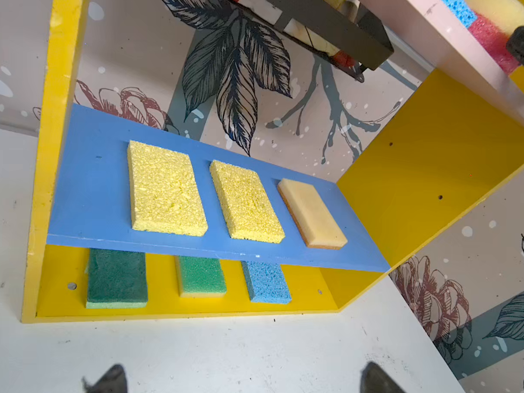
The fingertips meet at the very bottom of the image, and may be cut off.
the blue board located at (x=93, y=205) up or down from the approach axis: down
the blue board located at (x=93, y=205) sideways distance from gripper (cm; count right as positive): -14.2
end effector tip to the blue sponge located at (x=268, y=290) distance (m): 0.401
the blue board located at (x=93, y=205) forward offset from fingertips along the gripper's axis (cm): 18.7
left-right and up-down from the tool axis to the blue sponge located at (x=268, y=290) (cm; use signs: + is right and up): 4.4, -24.4
